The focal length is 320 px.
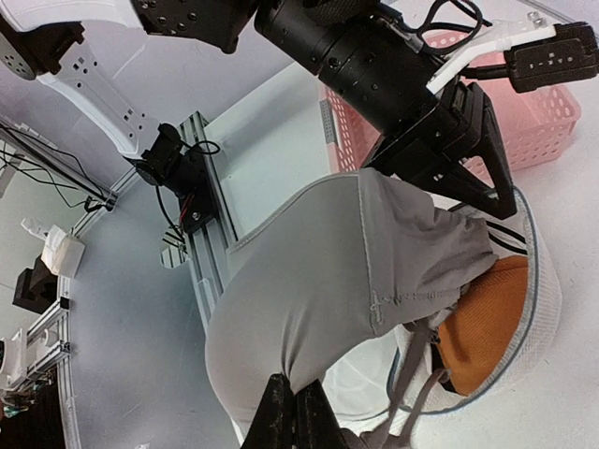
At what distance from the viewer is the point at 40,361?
22.91 inches

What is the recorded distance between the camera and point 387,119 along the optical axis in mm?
163

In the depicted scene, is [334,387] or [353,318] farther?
[334,387]

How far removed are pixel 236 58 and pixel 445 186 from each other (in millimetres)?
556

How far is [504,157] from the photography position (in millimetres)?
161

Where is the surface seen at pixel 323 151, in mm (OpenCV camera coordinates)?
(45, -112, 476)

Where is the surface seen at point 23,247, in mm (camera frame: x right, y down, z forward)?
(-1091, 90, 983)

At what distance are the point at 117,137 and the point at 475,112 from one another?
1.384 ft

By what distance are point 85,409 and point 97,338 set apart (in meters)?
0.156

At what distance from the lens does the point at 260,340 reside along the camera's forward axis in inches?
4.17

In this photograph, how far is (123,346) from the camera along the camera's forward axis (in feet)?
1.627

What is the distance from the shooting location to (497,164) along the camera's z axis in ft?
0.511

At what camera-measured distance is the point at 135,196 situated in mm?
673

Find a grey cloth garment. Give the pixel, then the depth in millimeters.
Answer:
(328, 282), 101 millimeters

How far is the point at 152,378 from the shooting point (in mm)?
436

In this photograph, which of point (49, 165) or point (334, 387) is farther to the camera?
point (49, 165)

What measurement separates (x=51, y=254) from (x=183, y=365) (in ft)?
1.734

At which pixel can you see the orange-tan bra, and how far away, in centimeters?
[487,319], 20.5 centimeters

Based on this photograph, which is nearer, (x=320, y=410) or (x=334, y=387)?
(x=320, y=410)
